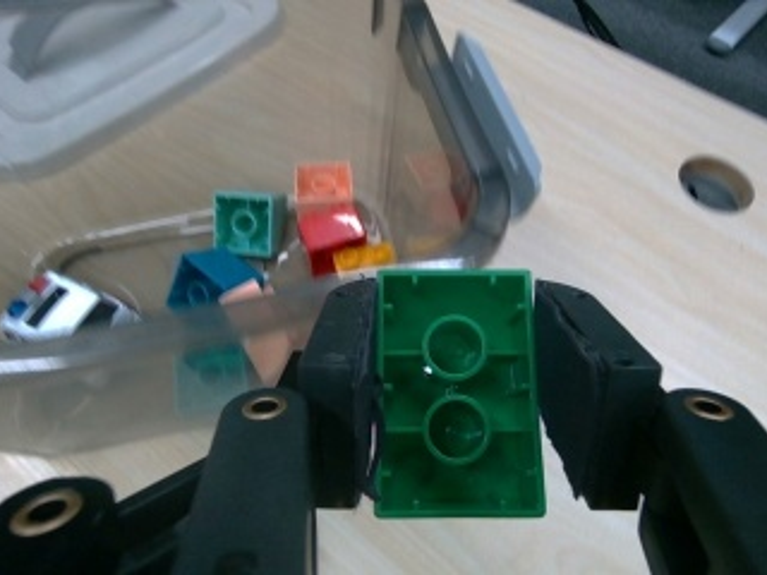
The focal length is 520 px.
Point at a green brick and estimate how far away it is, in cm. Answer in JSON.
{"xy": [456, 391], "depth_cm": 9.4}
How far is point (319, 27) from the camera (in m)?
0.404
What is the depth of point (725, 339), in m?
0.289
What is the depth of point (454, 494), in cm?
9.0
